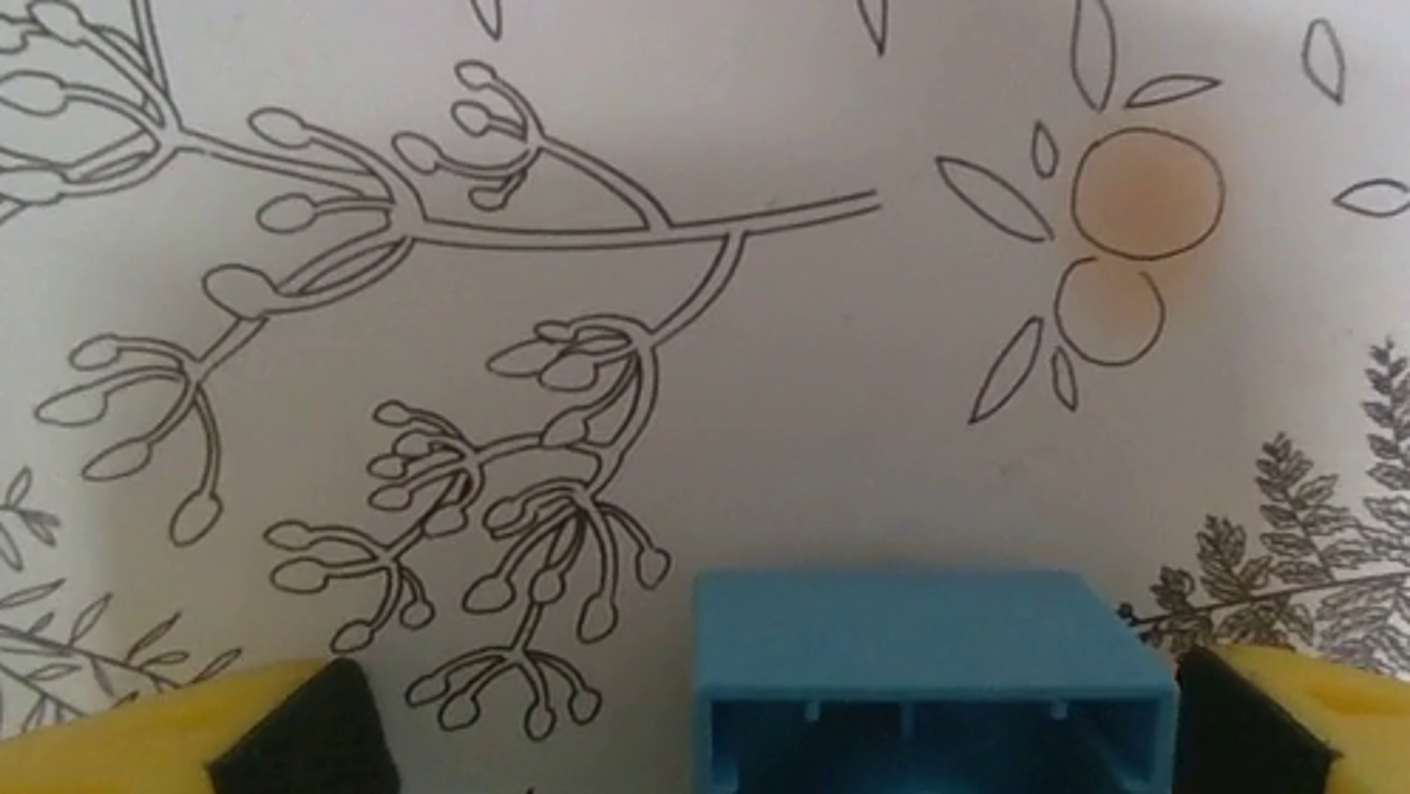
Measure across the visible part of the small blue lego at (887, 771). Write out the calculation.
Real size: about 3.1 cm
Edge pixels: (696, 771), (1170, 771)
Apparent size = 1170 - 696 = 474 px
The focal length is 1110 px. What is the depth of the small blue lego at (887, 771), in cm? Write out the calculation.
Depth = focal length * real size / apparent size = 1110 * 3.1 / 474 = 7.3 cm
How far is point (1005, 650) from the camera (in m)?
0.075
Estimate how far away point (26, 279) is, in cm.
8.7
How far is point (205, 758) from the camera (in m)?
0.072
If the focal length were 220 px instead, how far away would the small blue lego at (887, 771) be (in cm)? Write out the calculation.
Depth = focal length * real size / apparent size = 220 * 3.1 / 474 = 1.4 cm
